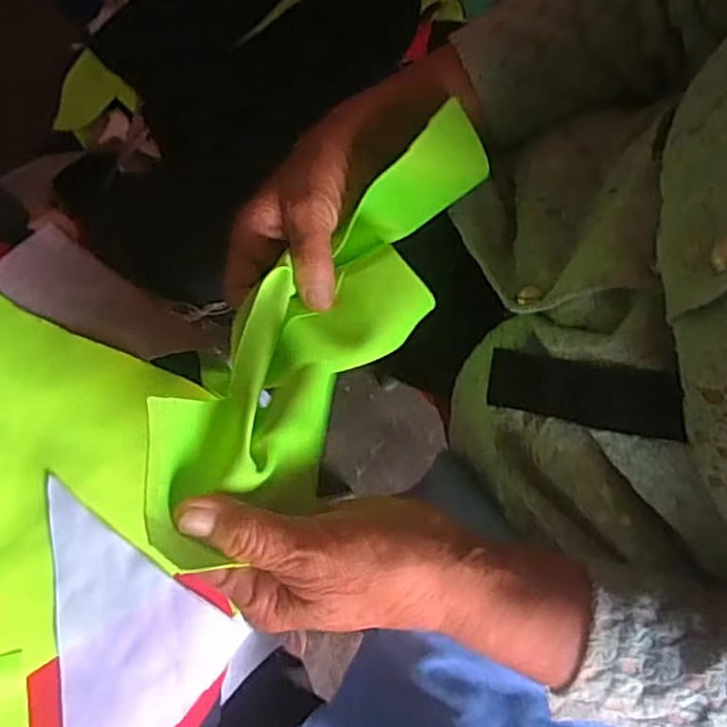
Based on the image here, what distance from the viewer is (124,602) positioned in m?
0.362

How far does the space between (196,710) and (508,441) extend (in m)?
0.234

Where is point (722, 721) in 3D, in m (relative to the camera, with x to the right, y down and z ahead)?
(0.151, 0.150, 0.281)

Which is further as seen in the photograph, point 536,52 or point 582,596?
point 536,52

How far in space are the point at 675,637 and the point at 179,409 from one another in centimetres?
23.6

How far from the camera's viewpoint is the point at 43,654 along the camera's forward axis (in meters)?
0.355

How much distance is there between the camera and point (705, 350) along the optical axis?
0.854 feet

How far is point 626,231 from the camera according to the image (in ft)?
1.055

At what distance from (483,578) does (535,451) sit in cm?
11.4

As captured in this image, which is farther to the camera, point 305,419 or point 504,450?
point 504,450

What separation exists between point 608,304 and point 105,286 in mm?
287

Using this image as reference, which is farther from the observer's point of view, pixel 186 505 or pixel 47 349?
pixel 47 349

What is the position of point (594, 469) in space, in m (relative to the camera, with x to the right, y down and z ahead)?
(0.124, 0.057, 0.359)

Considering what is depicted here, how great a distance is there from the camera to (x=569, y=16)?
36.4 cm

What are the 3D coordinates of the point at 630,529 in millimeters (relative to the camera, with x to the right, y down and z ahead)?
(141, 88, 354)

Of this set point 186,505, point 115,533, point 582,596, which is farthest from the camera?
point 115,533

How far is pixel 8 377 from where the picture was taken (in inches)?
14.44

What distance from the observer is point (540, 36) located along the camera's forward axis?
0.369 m

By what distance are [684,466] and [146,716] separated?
30.9 cm

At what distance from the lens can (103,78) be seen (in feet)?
2.588

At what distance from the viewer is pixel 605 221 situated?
13.23 inches

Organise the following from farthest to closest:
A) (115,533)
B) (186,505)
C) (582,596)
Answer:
(115,533)
(582,596)
(186,505)
